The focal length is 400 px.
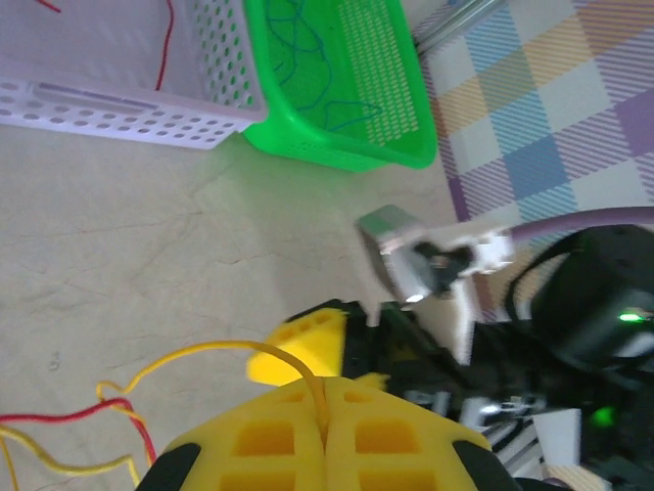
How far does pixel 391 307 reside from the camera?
23.8 cm

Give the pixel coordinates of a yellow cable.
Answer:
(235,344)

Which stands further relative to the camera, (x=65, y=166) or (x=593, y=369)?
(x=65, y=166)

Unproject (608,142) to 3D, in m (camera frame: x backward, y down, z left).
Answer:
(-0.611, -0.160, -0.442)

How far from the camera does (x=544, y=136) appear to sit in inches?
26.65

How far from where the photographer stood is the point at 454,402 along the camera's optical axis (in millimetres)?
182

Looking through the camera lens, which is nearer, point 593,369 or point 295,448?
point 295,448

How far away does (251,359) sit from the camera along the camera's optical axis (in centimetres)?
23.3

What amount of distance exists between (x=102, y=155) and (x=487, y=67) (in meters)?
0.709

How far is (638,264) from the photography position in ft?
0.602

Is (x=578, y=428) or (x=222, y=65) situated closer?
(x=578, y=428)

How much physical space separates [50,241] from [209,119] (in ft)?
0.476

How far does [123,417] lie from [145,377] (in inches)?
1.13

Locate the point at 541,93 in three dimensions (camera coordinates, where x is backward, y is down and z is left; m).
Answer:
(-0.683, -0.263, -0.378)

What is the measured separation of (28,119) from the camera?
0.877 ft

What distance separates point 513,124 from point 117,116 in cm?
66.4

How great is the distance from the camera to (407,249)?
18.5 centimetres

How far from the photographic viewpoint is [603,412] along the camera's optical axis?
223 millimetres
